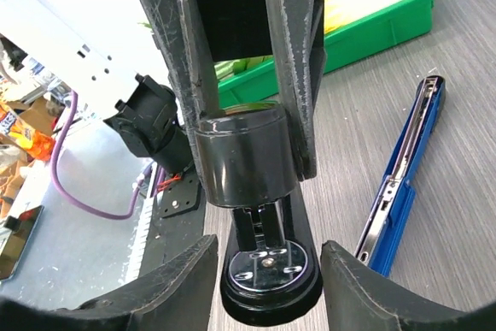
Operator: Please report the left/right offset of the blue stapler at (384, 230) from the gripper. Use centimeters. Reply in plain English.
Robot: The sideways correction needed to align the end effector with the blue stapler at (384, 230) is 10.5 centimeters to the right.
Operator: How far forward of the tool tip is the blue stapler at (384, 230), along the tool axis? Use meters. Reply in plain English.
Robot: In the pointing direction, the distance still to close between the jaws and the blue stapler at (384, 230) is 0.099 meters.
